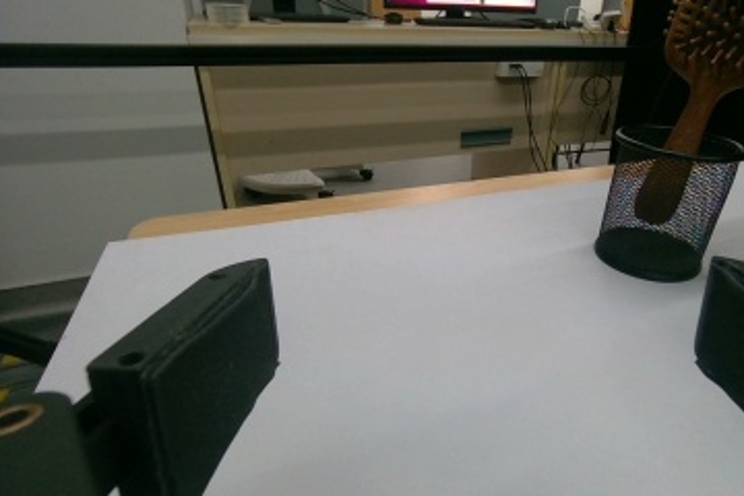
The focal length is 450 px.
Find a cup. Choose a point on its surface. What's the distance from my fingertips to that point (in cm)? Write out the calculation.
Where the fingertips would meet: pixel (474, 277), depth ≈ 11.4 cm
Cup: pixel (649, 249), depth ≈ 33.1 cm
Ahead = object depth - fingertip depth = 33.1 - 11.4 = 21.7 cm
Right of the fingertips ≈ 14.8 cm
Down from the fingertips ≈ -0.7 cm
Total distance = √(ahead² + right² + down²) = √(21.7² + 14.8² + (-0.7)²) = 26.3 cm
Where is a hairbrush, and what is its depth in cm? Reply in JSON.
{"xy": [732, 40], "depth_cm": 30.9}
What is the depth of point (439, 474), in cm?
19.1
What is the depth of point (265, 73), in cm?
125.3
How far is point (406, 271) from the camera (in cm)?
33.9
